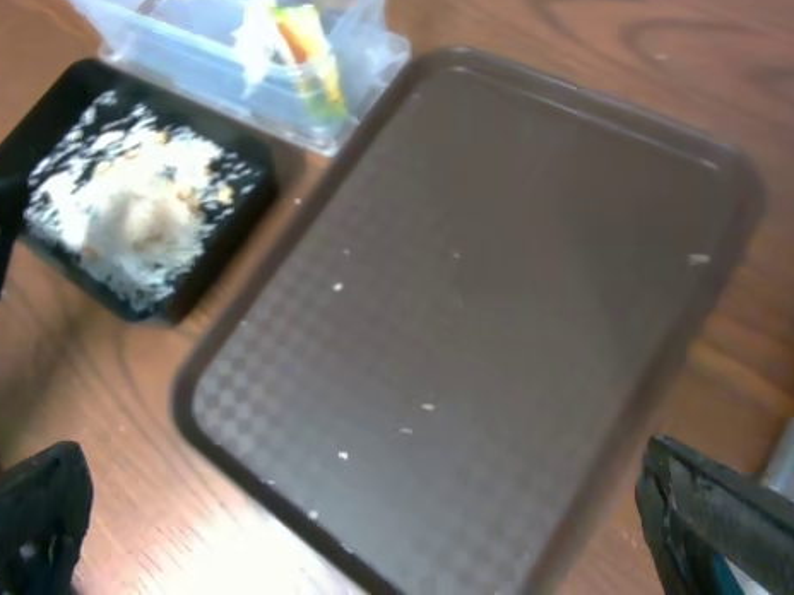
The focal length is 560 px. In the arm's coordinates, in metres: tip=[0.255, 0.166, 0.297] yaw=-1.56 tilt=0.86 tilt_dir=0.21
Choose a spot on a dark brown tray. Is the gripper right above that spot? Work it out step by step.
Dark brown tray: pixel (420, 387)
Spot straight below the gripper: (455, 515)
Gap right in the image ≈ -0.020 m
Gap up in the image ≈ 0.086 m
Image right, in the arm's axes = (cos(yaw), sin(yaw)) = (cos(-1.56), sin(-1.56)) = (0.011, -1.000)
Image up, in the arm's axes = (-sin(yaw), cos(yaw)) = (1.000, 0.011)
Move = gap right × image right + gap up × image up = -0.020 × (0.011, -1.000) + 0.086 × (1.000, 0.011) = (0.086, 0.021) m
New position = tip + move = (0.255, 0.166) + (0.086, 0.021) = (0.341, 0.187) m
Length of the move = √(0.086² + 0.021²) = 0.089 m
Lined up (within 0.02 m)? 0.089 ≥ 0.02, so no
